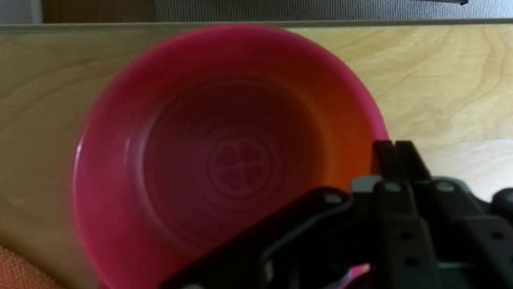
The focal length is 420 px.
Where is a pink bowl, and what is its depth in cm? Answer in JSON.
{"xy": [242, 165], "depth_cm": 19.1}
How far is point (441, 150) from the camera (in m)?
0.237
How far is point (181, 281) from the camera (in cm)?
8.8
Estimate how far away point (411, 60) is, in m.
0.229
